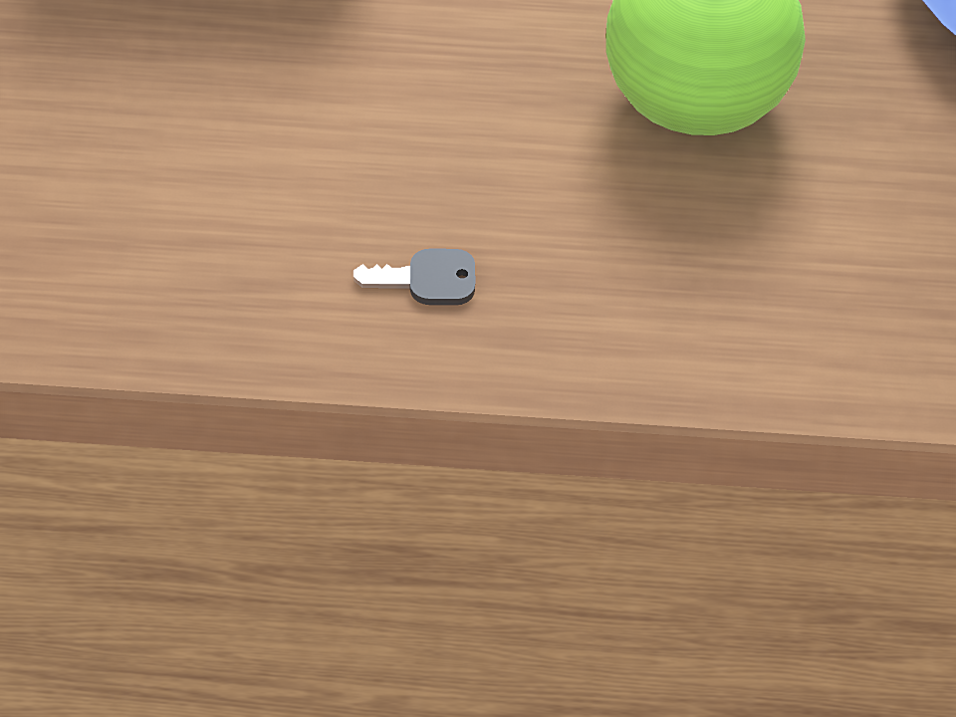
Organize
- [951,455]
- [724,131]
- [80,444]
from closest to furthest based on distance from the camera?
1. [951,455]
2. [724,131]
3. [80,444]

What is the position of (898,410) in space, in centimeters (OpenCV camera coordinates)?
(13.4, 1.7, 68.6)

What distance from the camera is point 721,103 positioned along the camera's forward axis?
71.9cm

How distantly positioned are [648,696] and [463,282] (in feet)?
2.835

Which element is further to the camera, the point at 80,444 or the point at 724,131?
the point at 80,444

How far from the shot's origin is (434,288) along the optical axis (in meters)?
0.707

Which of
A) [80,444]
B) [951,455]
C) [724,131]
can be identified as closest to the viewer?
[951,455]

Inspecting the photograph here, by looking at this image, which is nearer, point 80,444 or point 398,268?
point 398,268

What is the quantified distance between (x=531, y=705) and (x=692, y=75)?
2.860 ft

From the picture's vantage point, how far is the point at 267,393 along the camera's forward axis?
684 millimetres

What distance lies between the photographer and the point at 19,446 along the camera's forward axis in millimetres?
1641

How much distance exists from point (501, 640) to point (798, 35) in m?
0.884

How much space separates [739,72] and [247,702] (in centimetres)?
90.2

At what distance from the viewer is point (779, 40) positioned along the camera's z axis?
717mm

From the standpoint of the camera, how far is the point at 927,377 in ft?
2.277

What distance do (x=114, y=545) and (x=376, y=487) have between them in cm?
19.9

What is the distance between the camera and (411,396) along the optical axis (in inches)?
26.95

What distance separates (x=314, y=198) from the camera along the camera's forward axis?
0.735 meters

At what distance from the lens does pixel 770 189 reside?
74.2cm

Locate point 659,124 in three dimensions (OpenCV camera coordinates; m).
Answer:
(0.063, -0.080, 0.743)

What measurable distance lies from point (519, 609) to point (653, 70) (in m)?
0.890

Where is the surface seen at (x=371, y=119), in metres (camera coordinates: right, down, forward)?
(-0.037, -0.084, 0.758)
